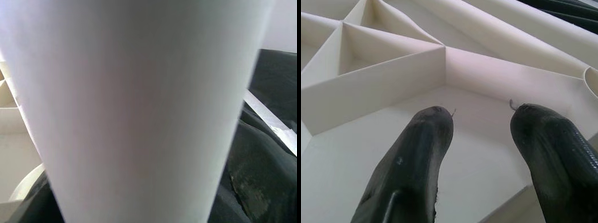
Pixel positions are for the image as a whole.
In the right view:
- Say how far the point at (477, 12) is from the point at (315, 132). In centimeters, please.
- 19.2 cm.
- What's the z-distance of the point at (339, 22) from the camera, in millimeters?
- 220 mm.
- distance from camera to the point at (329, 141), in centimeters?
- 16.6 cm.
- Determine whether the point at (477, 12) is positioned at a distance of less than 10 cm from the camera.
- No.
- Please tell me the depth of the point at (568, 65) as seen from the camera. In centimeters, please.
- 17.9 cm.
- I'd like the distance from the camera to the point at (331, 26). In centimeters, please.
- 22.2 cm.
